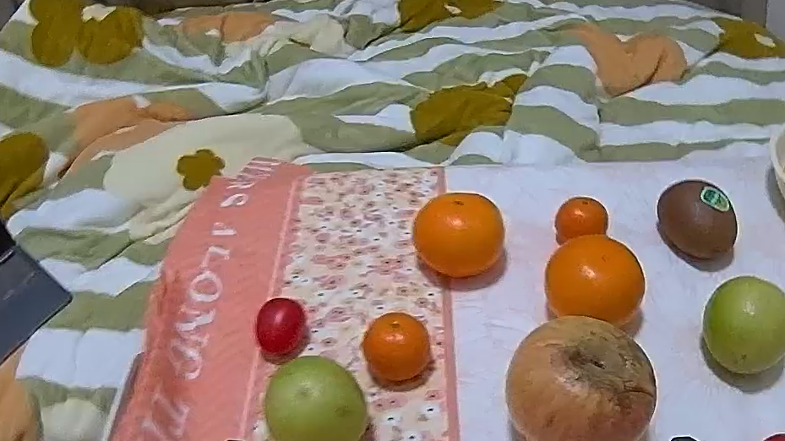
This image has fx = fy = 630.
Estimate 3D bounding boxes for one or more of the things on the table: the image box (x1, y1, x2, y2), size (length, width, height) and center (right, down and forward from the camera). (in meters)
- orange fruit: [362, 313, 430, 383]; [0.034, 0.026, 0.030]; [0.003, 0.072, 0.333] m
- orange fruit: [412, 193, 504, 277]; [0.055, 0.038, 0.042]; [0.041, 0.015, 0.391] m

